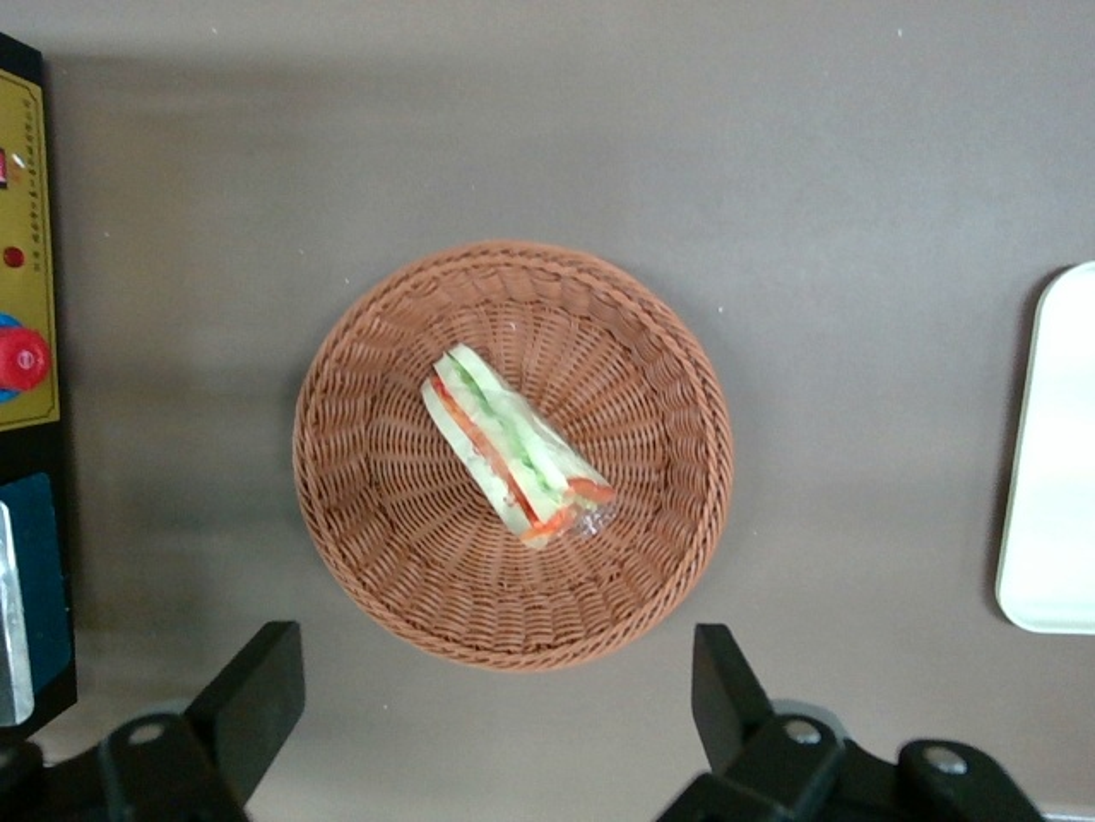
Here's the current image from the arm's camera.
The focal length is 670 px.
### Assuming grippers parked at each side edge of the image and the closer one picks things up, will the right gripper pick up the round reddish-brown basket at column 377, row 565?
No

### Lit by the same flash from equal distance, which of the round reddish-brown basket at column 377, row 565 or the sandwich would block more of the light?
The round reddish-brown basket

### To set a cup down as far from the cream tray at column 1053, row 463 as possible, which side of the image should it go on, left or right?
Left

